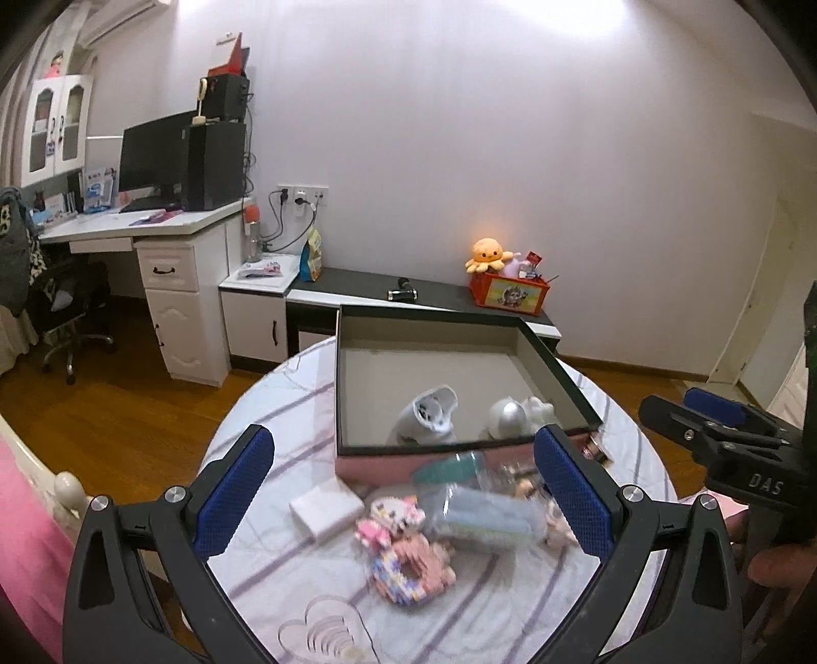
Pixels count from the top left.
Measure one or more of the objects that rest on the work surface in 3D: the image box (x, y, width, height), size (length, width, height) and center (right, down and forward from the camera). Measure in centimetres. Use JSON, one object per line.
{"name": "hello kitty toy", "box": [355, 495, 70, 57], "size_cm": [5.4, 3.9, 3.0], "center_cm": [-1.5, 14.8, 21.4]}

